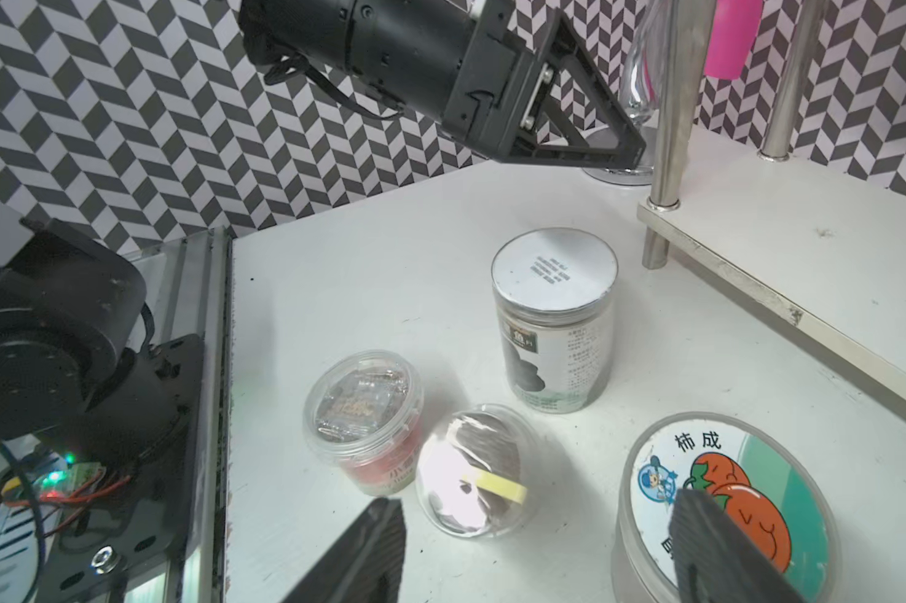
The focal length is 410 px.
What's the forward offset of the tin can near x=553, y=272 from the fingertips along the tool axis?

0.169 metres.

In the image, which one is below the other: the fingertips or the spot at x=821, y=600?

The spot at x=821, y=600.

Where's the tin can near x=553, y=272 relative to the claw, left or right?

Right.

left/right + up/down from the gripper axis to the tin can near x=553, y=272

Right: 0.023 metres, then down: 0.029 metres.

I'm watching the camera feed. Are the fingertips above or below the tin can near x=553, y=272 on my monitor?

Below.

